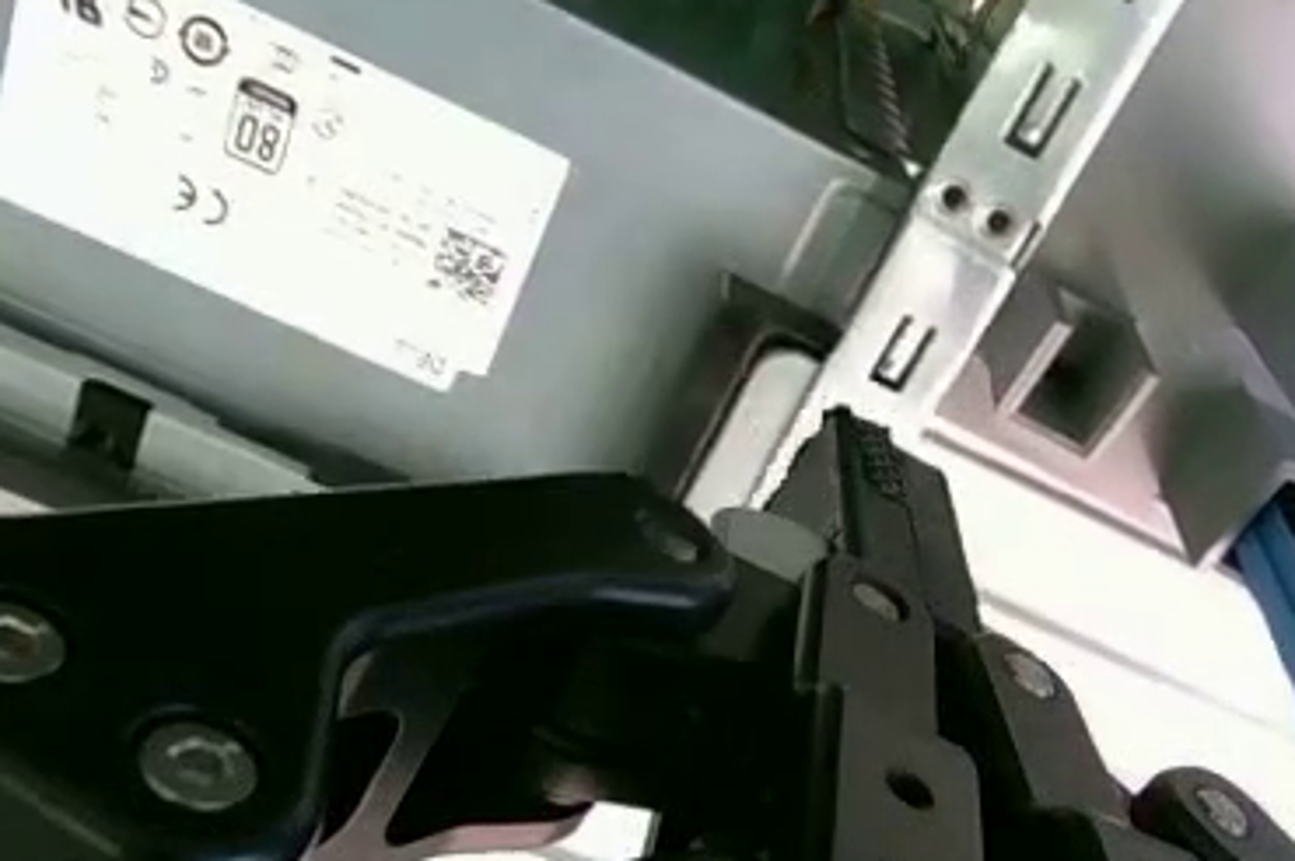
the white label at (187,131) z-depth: 19.8 cm
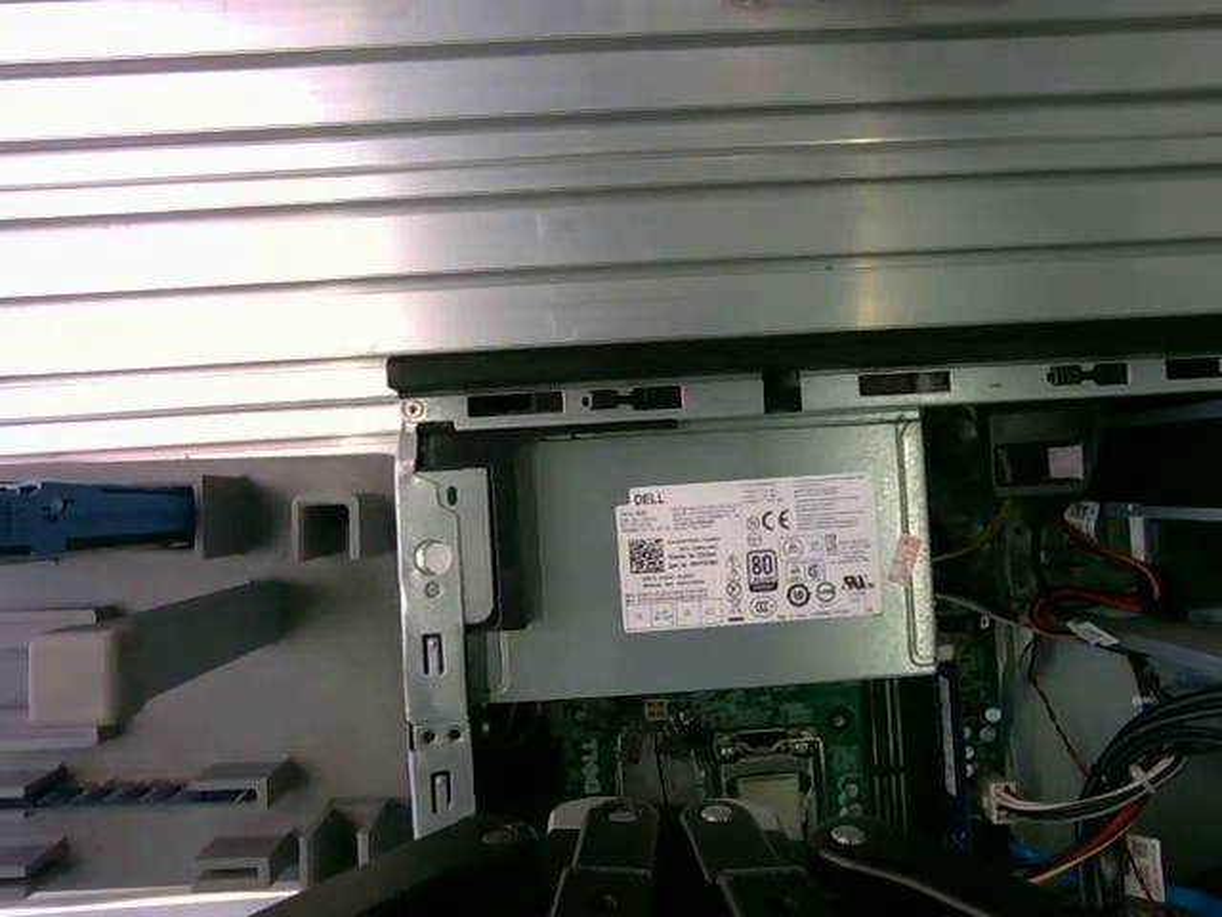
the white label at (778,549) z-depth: 22.3 cm
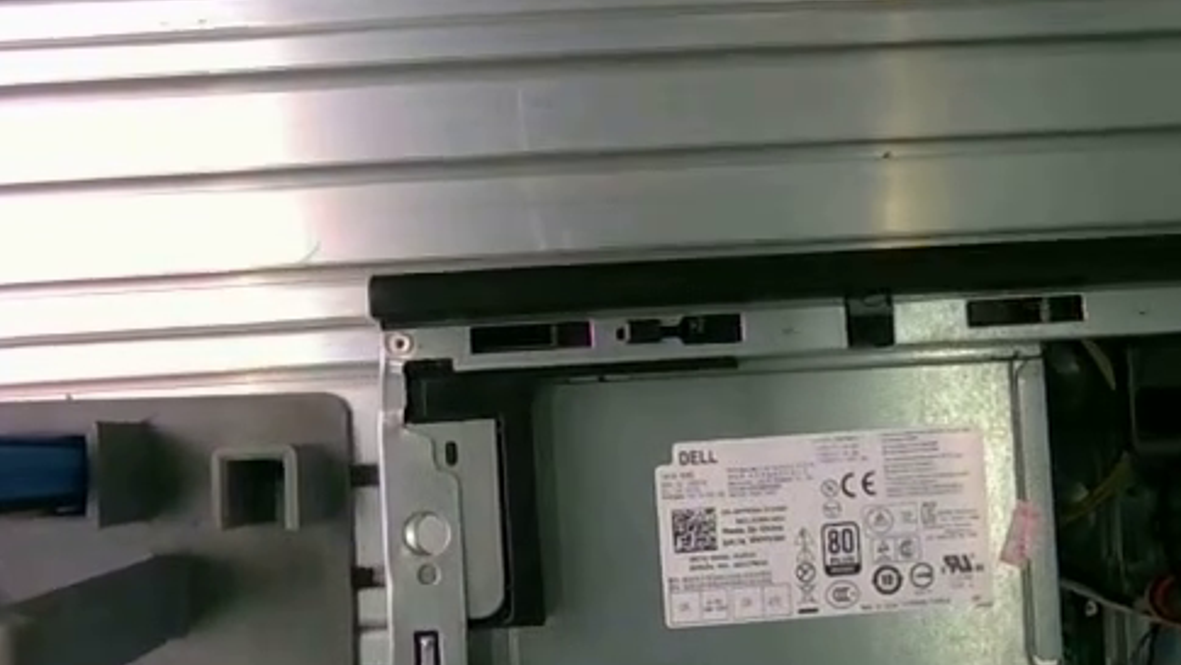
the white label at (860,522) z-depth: 22.3 cm
